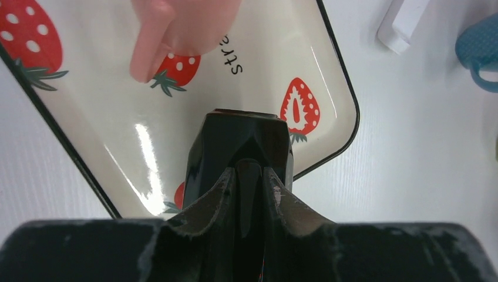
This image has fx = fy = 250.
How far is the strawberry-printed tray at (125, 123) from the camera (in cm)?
22.9
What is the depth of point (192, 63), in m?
0.235
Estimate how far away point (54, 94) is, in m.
0.206
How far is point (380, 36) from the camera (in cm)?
27.5
